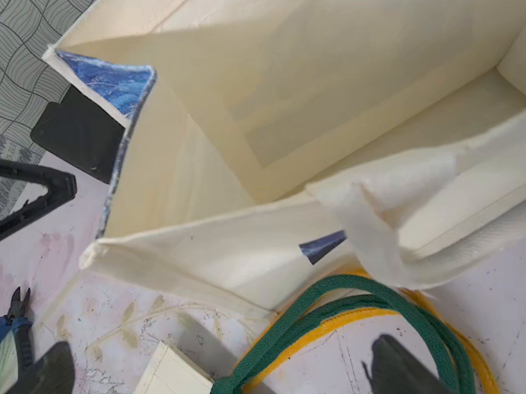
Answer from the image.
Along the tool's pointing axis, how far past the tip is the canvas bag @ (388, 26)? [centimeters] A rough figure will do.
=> 23
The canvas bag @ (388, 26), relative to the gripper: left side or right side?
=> right
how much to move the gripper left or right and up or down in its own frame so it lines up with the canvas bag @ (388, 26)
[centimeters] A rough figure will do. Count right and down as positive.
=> 13, -6
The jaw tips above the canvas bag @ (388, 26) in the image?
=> no
